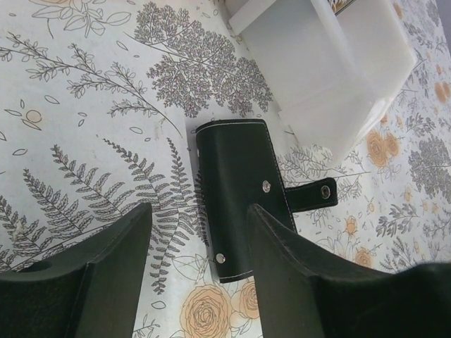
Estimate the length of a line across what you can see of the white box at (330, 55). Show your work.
Real span: about 13.1 cm
Opposite edges: (270, 88), (398, 19)
Span in the image = sqrt((398 - 270)^2 + (88 - 19)^2) = 145 px
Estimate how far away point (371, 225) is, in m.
0.320
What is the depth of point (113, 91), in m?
0.192
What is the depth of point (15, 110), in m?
0.160
